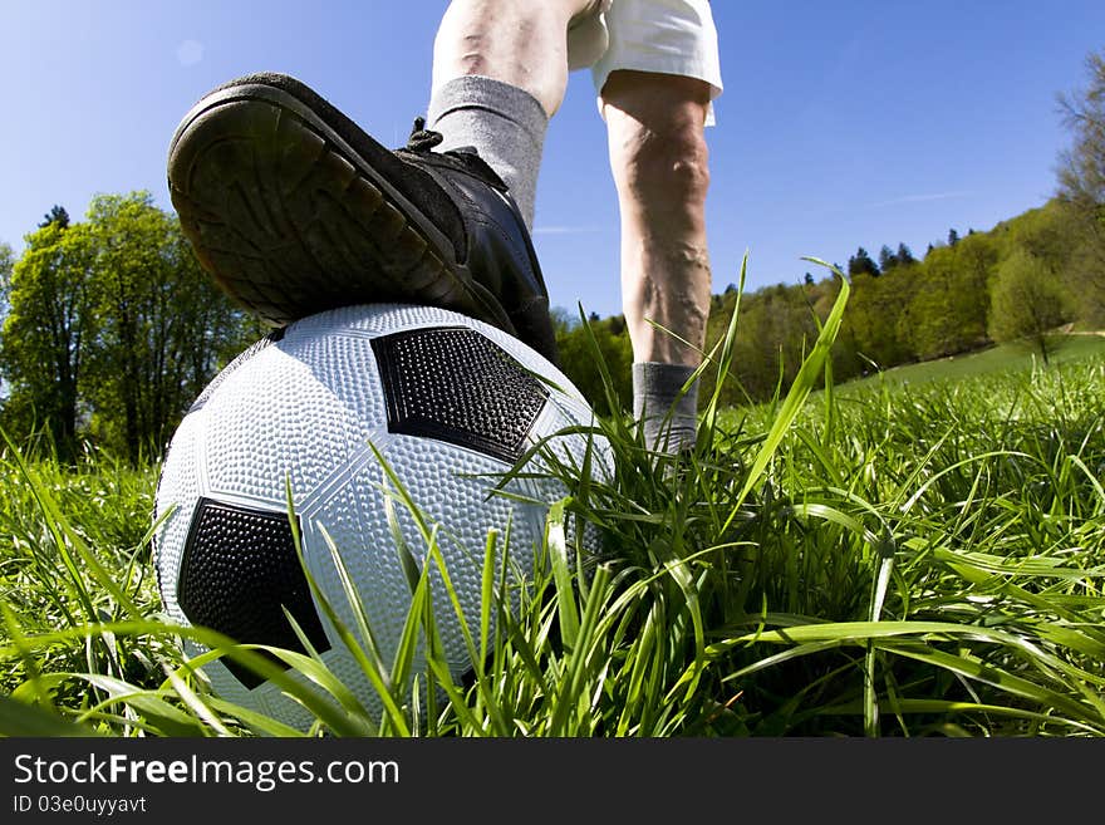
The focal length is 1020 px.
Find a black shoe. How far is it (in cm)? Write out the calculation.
Pixel: (345, 214)
Edge pixels: (168, 153), (545, 289)
Apparent size = sqrt((545 - 168)**2 + (289 - 153)**2) = 401 px
Physical size ~ 20.9 cm
Distance = focal length * physical size / apparent size = 1020 * 20.9 / 401 = 53.2 cm
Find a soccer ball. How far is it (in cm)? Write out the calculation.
Pixel: (349, 492)
Edge pixels: (165, 609), (549, 364)
Apparent size = sqrt((549 - 165)**2 + (609 - 364)**2) = 456 px
Physical size ~ 21.0 cm
Distance = focal length * physical size / apparent size = 1020 * 21.0 / 456 = 47.0 cm
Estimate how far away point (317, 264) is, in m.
0.533
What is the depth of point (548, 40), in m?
0.711
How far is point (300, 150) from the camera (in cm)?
49.8
